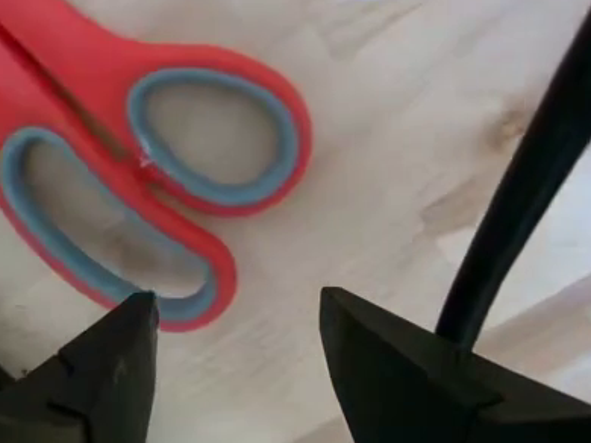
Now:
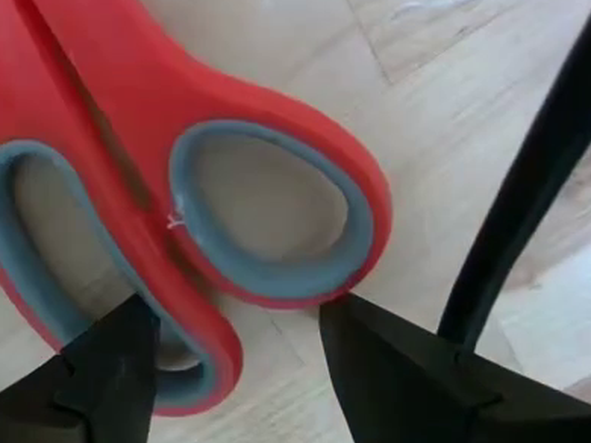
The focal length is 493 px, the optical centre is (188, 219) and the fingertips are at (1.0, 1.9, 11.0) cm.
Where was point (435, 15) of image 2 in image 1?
[370, 6]
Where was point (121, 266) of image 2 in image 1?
[123, 209]
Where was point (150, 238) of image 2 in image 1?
[136, 182]
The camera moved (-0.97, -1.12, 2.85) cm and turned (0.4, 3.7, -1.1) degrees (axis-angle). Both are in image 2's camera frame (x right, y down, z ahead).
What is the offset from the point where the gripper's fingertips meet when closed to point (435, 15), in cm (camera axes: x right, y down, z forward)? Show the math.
Match in image 1: (370, 6)
Lens distortion: small
With the camera's turn undone = (370, 6) rotated by (-0.4, -3.7, 1.1) degrees = (338, 18)
Parallax in x = 338 - 435 = -97 px
Pixels from centre = 338 - 188 = 150 px
Depth = (focal length × move right - pixels from centre × move ahead) / parallax = (493 × (-0.97) - 150 × 2.85) / (-97) = (-478.21 - 427.5) / (-97) = -905.71 / (-97) = 9.3 cm
Right of the camera = (x - centre x) × depth / focal length = (435 - 188) × 9.3 / 493 = 4.7 cm
Down from the camera = (y - centre y) × depth / focal length = (15 - 219) × 9.3 / 493 = -3.8 cm
From the fingertips = (right, down, depth) - fingertips = (4.7, -3.8, 9.3) - (1.0, 1.9, 11.0) = (3.7, -5.7, -1.7) cm
Is that point where the fingertips would close? no
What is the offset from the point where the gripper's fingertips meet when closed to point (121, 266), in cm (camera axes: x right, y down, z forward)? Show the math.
Match in image 1: (123, 209)
Lens distortion: small
With the camera's turn undone = (123, 209) rotated by (-0.4, -3.7, 1.1) degrees = (90, 211)
Parallax in y = 211 - 266 = -55 px
Pixels from centre = 211 - 219 = -8 px
Depth = (focal length × move down - pixels from centre × move ahead) / parallax = (493 × (-1.12) - (-8) × 2.85) / (-55) = (-552.16 - (-22.8)) / (-55) = -529.36 / (-55) = 9.6 cm
Right of the camera = (x - centre x) × depth / focal length = (121 - 188) × 9.6 / 493 = -1.3 cm
Down from the camera = (y - centre y) × depth / focal length = (266 - 219) × 9.6 / 493 = 0.9 cm
From the fingertips = (right, down, depth) - fingertips = (-1.3, 0.9, 9.6) - (1.0, 1.9, 11.0) = (-2.3, -1.0, -1.4) cm
Is that point where the fingertips would close? maybe
